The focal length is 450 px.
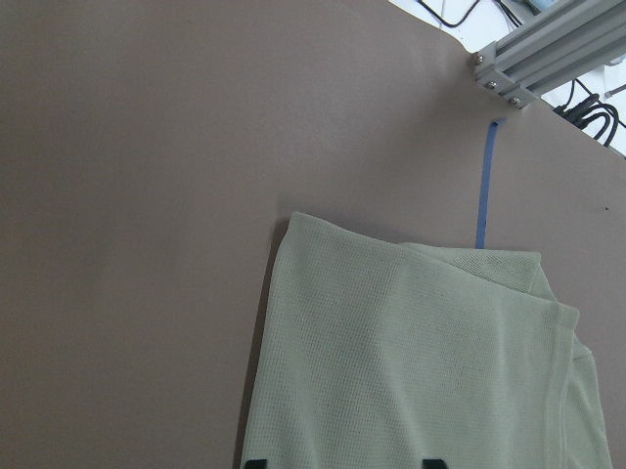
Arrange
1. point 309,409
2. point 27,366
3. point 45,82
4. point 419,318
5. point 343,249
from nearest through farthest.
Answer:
point 27,366, point 45,82, point 309,409, point 343,249, point 419,318

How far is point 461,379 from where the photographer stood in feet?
1.152

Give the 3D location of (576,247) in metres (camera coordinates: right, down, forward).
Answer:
(0.265, 0.011, 0.457)

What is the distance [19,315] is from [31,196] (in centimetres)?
6.1

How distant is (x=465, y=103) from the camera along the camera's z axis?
0.417 meters

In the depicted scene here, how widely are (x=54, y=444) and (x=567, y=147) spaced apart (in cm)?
51.9

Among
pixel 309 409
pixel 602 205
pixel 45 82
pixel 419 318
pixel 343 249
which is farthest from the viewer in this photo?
pixel 602 205

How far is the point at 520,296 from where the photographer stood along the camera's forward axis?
1.319 ft

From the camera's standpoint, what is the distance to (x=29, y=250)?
231 mm

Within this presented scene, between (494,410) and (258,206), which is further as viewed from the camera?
(494,410)

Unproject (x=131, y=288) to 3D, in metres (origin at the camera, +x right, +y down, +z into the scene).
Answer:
(-0.100, 0.028, 0.251)

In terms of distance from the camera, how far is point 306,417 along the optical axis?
0.283 m

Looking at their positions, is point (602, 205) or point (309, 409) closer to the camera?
point (309, 409)

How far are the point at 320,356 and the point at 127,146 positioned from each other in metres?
0.175

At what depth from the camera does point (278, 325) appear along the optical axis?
0.939 feet

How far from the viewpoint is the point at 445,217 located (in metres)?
0.377

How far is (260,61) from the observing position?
1.048 feet

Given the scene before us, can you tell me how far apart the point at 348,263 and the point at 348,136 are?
98 mm

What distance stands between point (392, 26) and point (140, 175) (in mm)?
255

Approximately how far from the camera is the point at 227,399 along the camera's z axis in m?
0.264

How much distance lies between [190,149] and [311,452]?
202 millimetres

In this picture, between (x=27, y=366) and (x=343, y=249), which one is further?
(x=343, y=249)

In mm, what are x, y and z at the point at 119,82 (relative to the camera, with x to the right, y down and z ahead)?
(-115, -92, 270)
